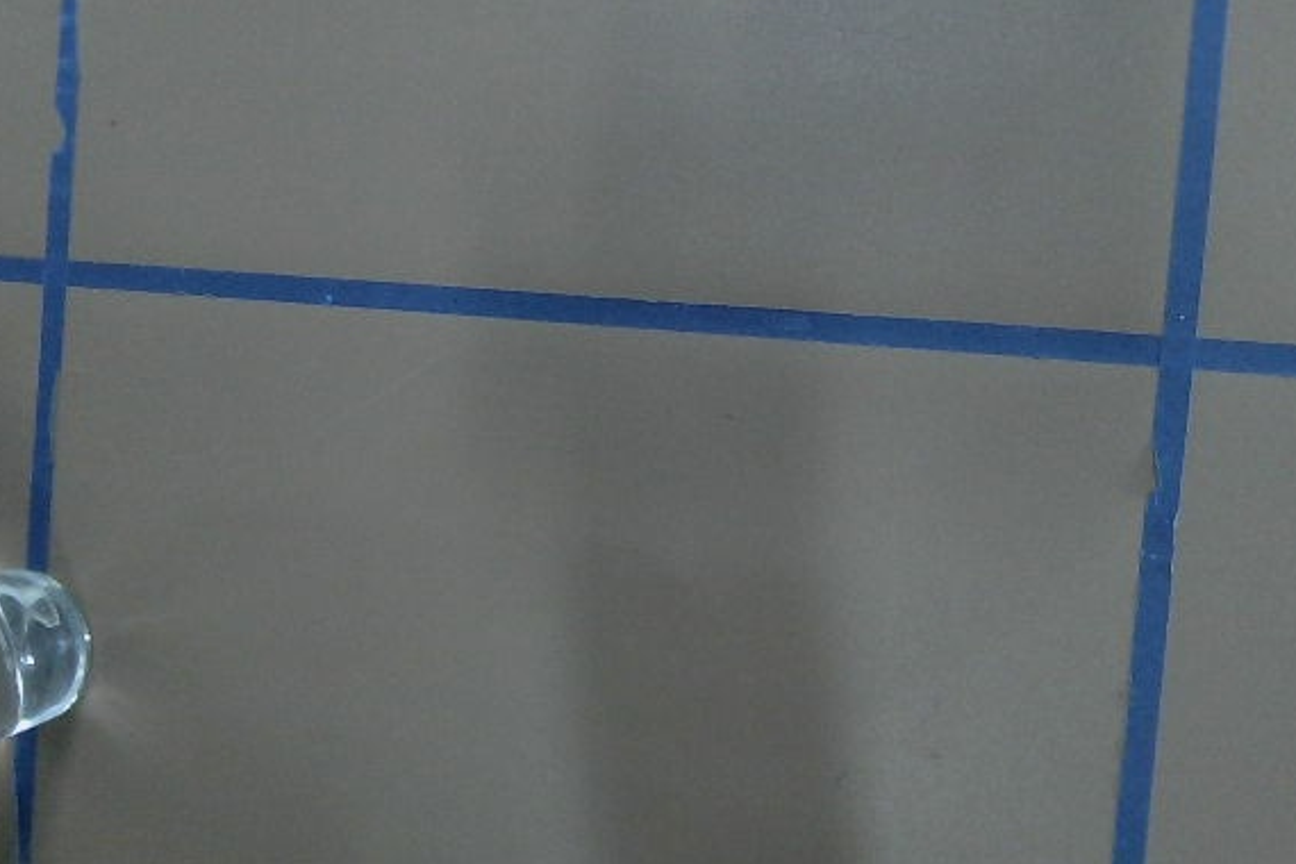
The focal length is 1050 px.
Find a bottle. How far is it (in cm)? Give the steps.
Position in the image: (17, 626)
Opposite edges: (19, 571), (19, 730)
Span in the image = 730 - 571 = 159 px
True span ≈ 5.8 cm
Depth = focal length · true span / span in the image = 1050 · 5.8 / 159 = 38.3 cm
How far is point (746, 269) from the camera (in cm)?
35.4
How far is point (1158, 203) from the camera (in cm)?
33.1
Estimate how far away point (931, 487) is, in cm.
34.5
